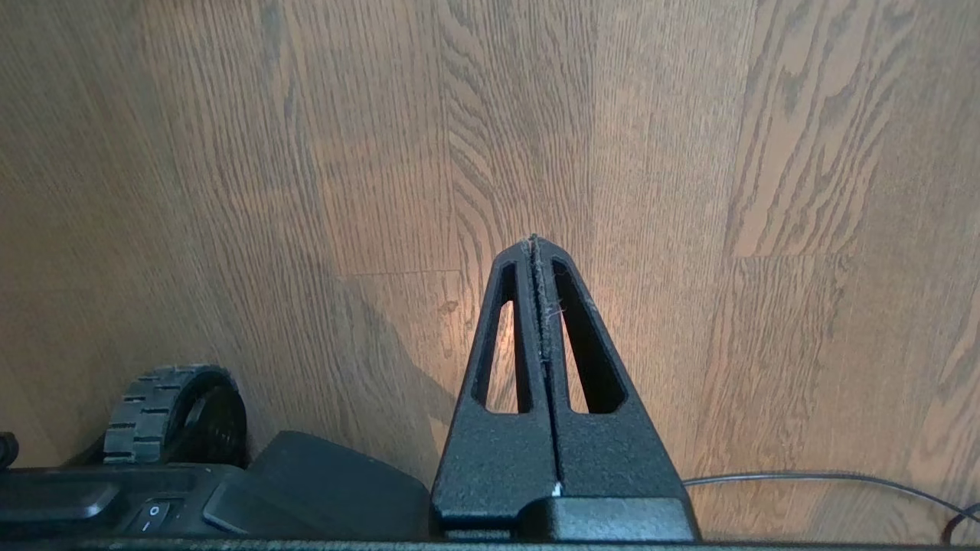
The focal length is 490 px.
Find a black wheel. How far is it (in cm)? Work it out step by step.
Position in the image: (178, 414)
Opposite edges: (113, 414), (244, 414)
Apparent span = 244 - 113 = 131 px
Physical span ~ 12.0 cm
Distance from the camera = focal length * physical span / apparent span = 490 * 12.0 / 131 = 44.9 cm
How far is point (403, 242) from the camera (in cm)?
47.0
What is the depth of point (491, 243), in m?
0.467
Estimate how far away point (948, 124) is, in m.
0.417
